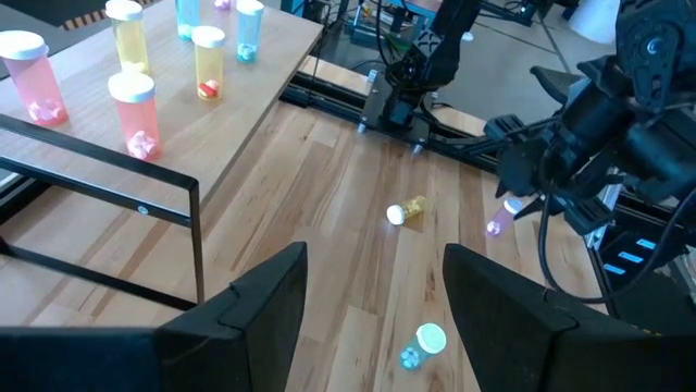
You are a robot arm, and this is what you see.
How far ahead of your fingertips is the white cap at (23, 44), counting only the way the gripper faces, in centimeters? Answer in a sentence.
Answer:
The approach depth from the fingertips to the white cap at (23, 44) is about 15.4 cm.
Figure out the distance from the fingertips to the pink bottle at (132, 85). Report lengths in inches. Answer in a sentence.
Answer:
The pink bottle at (132, 85) is located 8.5 in from the end effector's fingertips.
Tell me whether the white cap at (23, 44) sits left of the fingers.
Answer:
Yep.
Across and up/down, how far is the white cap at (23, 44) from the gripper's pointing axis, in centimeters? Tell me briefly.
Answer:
It's 22.6 cm left and 7.3 cm up.
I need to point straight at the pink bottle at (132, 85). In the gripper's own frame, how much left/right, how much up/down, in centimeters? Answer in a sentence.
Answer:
It's 15.4 cm left and 4.7 cm up in the gripper's frame.
